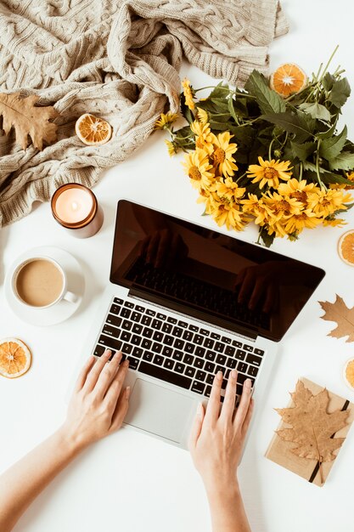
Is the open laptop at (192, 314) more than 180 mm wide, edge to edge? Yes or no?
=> Yes
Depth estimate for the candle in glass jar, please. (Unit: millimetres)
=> 990 mm
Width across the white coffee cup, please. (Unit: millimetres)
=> 89 mm
